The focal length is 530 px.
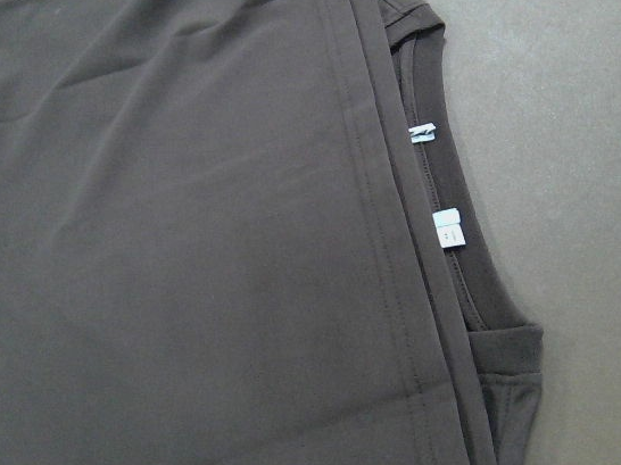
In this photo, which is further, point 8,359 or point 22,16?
point 22,16

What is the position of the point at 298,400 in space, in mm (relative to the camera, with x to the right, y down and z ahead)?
(-5, 78, 243)

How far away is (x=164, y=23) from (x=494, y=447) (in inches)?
13.27

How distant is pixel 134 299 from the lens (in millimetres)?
298

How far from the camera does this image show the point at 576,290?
0.710 feet

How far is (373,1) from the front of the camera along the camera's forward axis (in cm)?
31.0

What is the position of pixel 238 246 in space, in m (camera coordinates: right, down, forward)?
(-0.039, 0.007, 0.285)

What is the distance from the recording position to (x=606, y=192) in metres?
0.225

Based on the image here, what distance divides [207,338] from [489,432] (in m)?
0.143

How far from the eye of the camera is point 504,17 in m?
0.275

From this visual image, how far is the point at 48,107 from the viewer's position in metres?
0.389

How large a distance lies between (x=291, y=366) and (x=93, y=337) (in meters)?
0.124

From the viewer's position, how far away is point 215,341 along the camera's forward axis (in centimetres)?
27.0

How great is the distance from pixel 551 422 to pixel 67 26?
16.76 inches

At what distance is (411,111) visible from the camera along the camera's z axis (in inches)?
10.84

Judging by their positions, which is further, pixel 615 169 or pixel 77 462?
pixel 77 462

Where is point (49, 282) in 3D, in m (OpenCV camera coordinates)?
(-0.160, 0.031, 0.327)

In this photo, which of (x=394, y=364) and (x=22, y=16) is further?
(x=22, y=16)

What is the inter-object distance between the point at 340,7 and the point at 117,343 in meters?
0.235

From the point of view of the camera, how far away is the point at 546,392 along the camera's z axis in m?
0.207

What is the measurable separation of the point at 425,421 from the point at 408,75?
17.6 cm

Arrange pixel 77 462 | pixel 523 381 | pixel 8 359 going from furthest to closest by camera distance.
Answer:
pixel 8 359, pixel 77 462, pixel 523 381

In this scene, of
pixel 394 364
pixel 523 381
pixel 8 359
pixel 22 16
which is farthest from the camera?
pixel 22 16
